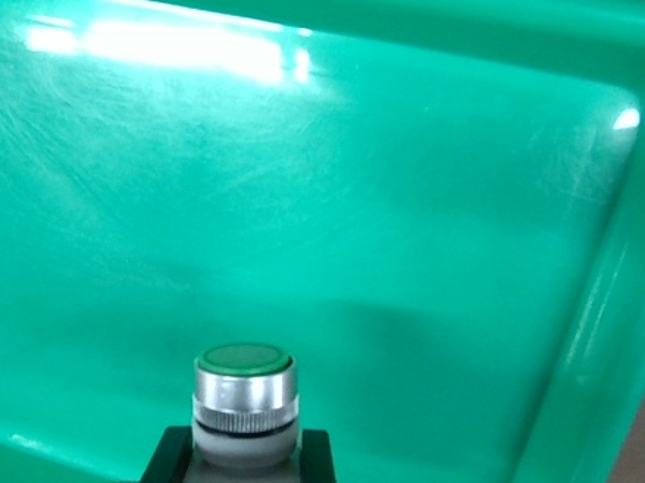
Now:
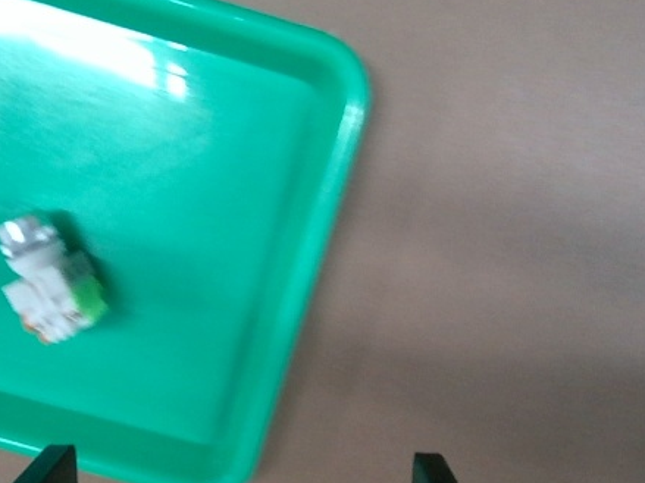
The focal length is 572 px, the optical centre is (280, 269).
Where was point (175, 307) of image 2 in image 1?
[417, 409]
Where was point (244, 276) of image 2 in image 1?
[519, 369]
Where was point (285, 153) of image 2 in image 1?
[589, 196]
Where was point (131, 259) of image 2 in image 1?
[358, 348]
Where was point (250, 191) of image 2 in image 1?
[532, 253]
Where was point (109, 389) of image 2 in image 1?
out of view
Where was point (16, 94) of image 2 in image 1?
[205, 141]
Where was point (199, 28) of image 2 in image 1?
[474, 26]
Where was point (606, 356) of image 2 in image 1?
out of view
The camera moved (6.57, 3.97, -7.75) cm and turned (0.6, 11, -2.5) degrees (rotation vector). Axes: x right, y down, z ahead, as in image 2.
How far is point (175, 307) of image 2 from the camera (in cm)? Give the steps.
Match in image 1: (417, 409)
Lens distortion: small
Without the rotation = (417, 409) rotated by (-0.6, -11, 2.5) degrees = (299, 415)
Parallax in x = 299 - 175 = 124 px
Pixels from centre = 299 - 280 = 19 px
Depth = (focal length * move right - pixels from centre * move ahead) / parallax = (572 * 6.57 - 19 * (-7.75)) / 124 = (3758.04 - (-147.25)) / 124 = 3905.29 / 124 = 31.5 cm
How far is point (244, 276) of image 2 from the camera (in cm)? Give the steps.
Match in image 1: (519, 369)
Lens distortion: small
Without the rotation = (519, 369) rotated by (-0.6, -11, 2.5) degrees = (394, 377)
Parallax in x = 394 - 244 = 150 px
Pixels from centre = 394 - 280 = 114 px
Depth = (focal length * move right - pixels from centre * move ahead) / parallax = (572 * 6.57 - 114 * (-7.75)) / 150 = (3758.04 - (-883.5)) / 150 = 4641.54 / 150 = 30.9 cm
